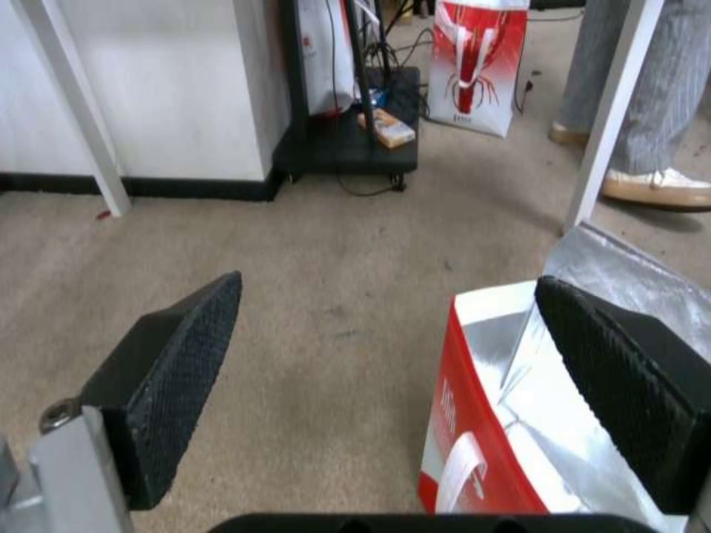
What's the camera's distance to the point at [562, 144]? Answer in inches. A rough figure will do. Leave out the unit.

46

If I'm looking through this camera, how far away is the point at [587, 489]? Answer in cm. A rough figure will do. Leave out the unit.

45

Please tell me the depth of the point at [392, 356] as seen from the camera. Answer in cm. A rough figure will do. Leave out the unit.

65

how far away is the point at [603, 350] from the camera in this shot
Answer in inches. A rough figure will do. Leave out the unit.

4

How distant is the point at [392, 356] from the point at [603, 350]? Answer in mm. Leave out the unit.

574

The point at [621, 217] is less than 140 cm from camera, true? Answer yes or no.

Yes

